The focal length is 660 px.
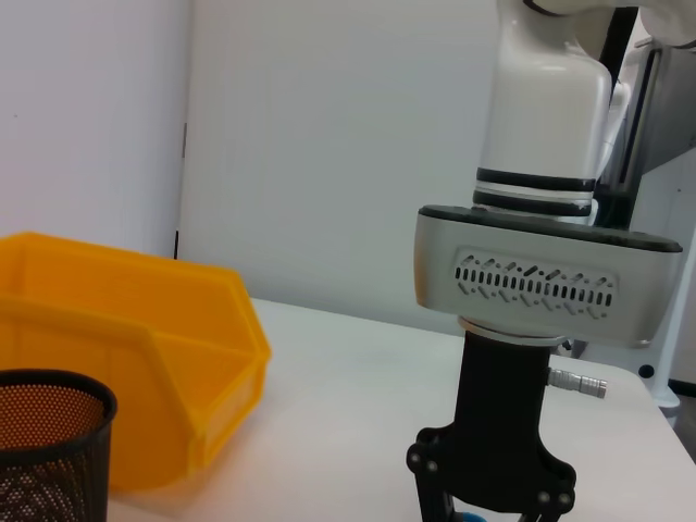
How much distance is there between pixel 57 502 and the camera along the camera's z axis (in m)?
0.29

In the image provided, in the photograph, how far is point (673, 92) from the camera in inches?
72.19

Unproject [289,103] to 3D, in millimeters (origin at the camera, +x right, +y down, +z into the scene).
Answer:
(-64, -199, 823)

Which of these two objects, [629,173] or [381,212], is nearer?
[381,212]

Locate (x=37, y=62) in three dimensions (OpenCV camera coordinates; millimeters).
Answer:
(-255, -169, 561)

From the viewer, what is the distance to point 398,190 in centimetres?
81.8

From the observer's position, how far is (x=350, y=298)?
2.828ft

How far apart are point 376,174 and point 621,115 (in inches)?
47.68

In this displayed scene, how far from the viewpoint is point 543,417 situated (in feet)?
2.02

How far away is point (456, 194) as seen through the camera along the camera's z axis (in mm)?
804

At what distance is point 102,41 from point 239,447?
16.32 inches

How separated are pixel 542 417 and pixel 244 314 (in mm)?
299

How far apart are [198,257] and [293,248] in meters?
0.13

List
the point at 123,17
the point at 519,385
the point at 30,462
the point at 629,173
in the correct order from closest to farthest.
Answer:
the point at 30,462 < the point at 519,385 < the point at 123,17 < the point at 629,173

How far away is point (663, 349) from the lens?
2.00 m

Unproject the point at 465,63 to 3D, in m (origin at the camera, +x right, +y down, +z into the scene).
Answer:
(0.144, -0.231, 0.767)

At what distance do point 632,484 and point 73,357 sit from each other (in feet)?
1.38

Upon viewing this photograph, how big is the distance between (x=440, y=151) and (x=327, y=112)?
0.15m

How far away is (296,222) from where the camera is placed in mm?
855

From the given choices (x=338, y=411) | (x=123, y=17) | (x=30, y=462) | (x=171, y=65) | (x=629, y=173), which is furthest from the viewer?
(x=629, y=173)

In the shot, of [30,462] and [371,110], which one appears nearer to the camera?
[30,462]

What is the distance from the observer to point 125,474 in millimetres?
417

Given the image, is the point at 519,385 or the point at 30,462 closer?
the point at 30,462
